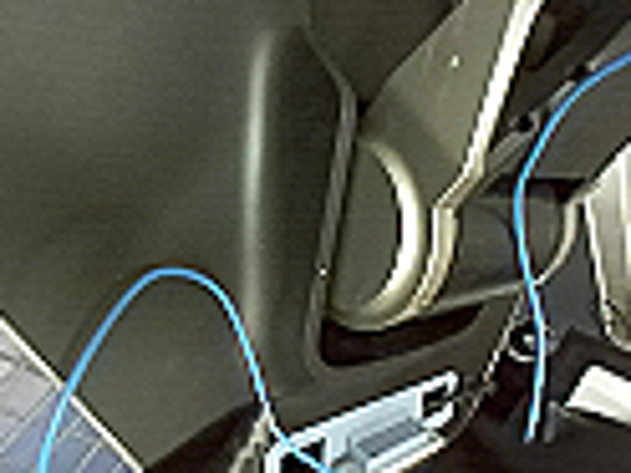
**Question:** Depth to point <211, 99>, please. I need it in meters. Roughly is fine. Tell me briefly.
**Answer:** The range from the camera to point <211, 99> is 0.24 m.

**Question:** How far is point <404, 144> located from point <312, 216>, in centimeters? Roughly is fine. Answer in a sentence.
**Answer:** The direct distance between point <404, 144> and point <312, 216> works out to 6 cm.

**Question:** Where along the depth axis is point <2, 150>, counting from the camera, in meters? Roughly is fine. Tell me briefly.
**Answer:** The depth of point <2, 150> is 0.19 m.

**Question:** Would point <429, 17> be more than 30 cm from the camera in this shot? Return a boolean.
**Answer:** True

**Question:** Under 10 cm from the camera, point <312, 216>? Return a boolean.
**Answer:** False

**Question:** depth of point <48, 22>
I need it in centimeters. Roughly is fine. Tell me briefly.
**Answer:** Point <48, 22> appears at a camera distance of 19 cm.

